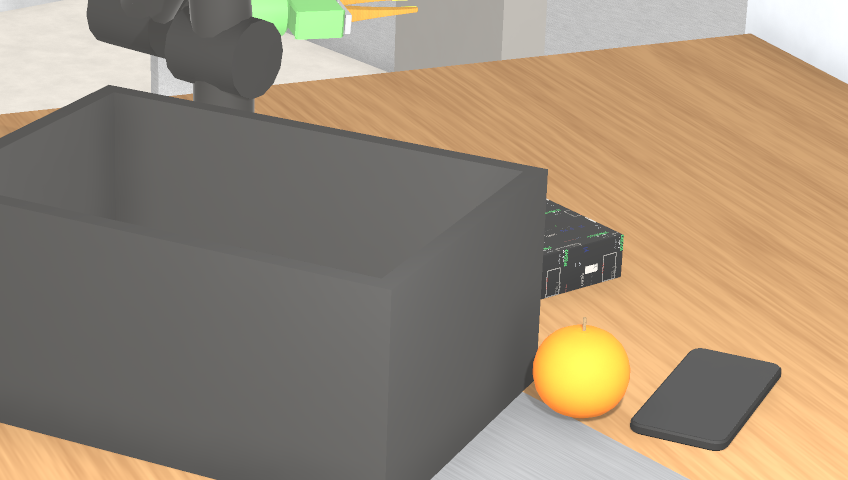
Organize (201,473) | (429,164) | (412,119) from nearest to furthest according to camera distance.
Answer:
(201,473), (429,164), (412,119)

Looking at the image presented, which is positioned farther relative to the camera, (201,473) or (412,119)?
(412,119)

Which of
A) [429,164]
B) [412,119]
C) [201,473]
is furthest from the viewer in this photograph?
[412,119]

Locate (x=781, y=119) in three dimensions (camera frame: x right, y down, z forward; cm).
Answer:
(36.3, -12.2, 237.1)

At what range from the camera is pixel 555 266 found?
1.918 m

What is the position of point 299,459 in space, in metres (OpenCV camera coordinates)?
(-0.084, 0.148, 1.573)

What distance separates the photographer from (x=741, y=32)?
4514 millimetres

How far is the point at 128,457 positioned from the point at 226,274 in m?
0.174

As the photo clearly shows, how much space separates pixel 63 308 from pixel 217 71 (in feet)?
1.464

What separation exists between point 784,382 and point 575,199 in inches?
15.91

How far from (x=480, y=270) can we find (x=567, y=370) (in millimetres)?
110

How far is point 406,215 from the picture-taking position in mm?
1765

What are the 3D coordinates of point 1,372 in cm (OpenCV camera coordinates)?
(-30.1, 9.4, 166.3)

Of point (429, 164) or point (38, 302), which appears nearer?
point (38, 302)

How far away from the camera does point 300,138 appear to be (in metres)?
1.784

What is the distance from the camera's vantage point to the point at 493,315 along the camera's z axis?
1.671 meters

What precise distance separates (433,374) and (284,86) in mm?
877

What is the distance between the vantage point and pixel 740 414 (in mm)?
1715

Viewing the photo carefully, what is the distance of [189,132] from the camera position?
5.994 feet

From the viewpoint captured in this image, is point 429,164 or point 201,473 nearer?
point 201,473

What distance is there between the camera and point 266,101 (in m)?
2.369

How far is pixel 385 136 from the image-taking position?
2282 millimetres

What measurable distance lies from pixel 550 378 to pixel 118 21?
668mm
